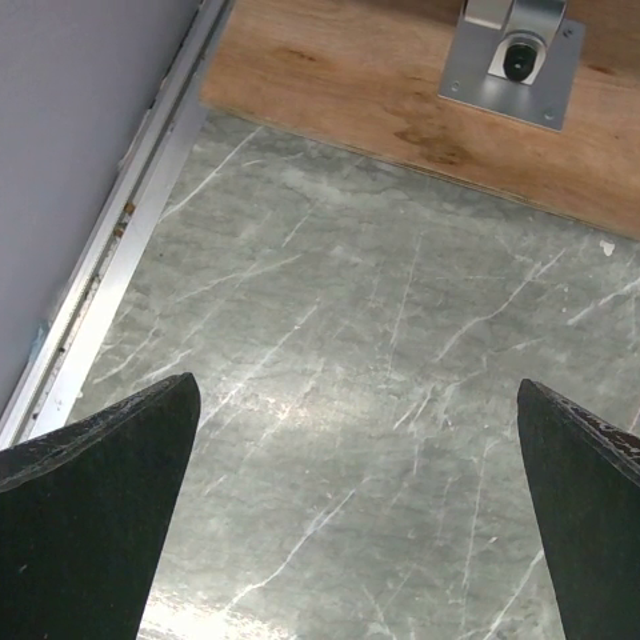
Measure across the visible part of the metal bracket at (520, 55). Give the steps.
Actual size ≈ 9.8 cm
Endpoints: (454, 39), (574, 69)
Size in pixels = √((574 − 454)² + (69 − 39)²) = 124 px
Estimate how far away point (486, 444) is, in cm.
40.4
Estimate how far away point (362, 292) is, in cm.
42.0
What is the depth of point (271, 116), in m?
0.432
